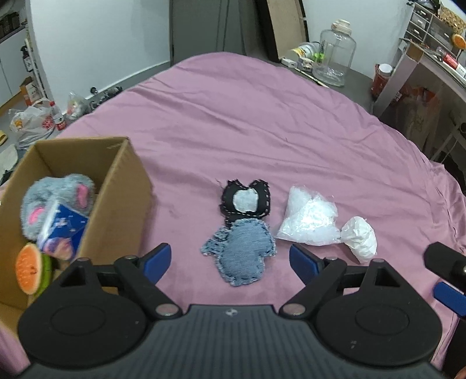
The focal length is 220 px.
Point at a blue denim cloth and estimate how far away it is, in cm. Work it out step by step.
Pixel: (240, 247)
Edge pixels: (219, 270), (268, 229)
Apparent size = sqrt((268 - 219)^2 + (270 - 229)^2) = 64 px
Physical size: about 6.2 cm
Depth = focal length * physical size / apparent size = 220 * 6.2 / 64 = 21.3 cm
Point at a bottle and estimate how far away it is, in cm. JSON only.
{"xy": [337, 50], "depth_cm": 48.7}
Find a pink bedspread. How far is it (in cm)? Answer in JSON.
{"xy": [215, 119], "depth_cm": 34.1}
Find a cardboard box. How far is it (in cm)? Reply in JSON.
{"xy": [105, 161], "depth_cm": 19.9}
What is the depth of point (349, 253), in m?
0.214
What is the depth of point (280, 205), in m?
0.252
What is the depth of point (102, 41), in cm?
86.4
